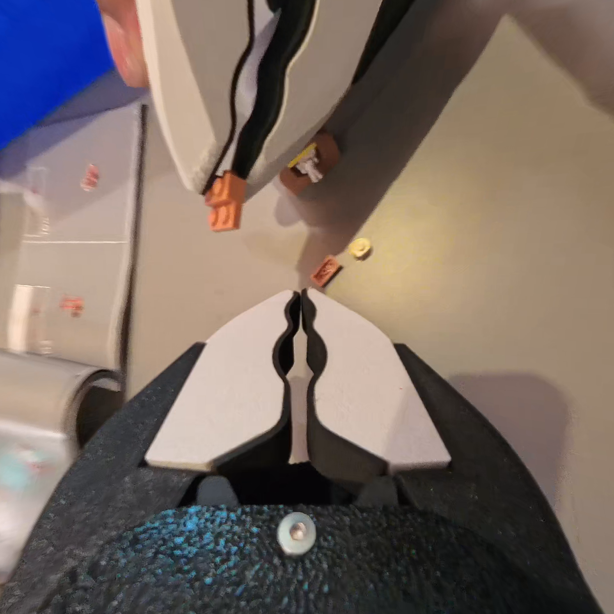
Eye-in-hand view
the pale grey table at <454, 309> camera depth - 14.5 centimeters
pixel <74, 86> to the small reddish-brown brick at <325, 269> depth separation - 7.2 centimeters
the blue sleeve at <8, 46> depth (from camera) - 19.6 centimeters
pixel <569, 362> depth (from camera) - 13.0 centimeters
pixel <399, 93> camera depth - 15.9 centimeters
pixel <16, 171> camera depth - 26.8 centimeters
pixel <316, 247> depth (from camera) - 17.1 centimeters
